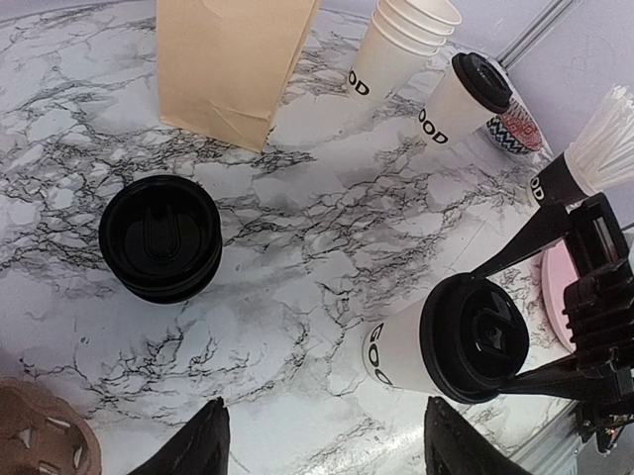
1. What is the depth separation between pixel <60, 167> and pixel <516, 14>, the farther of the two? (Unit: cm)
Roughly 30.4 cm
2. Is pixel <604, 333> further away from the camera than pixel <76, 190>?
No
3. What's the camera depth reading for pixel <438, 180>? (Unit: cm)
Roughly 40.0 cm
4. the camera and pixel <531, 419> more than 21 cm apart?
Yes
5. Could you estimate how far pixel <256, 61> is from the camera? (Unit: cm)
Roughly 22.0 cm
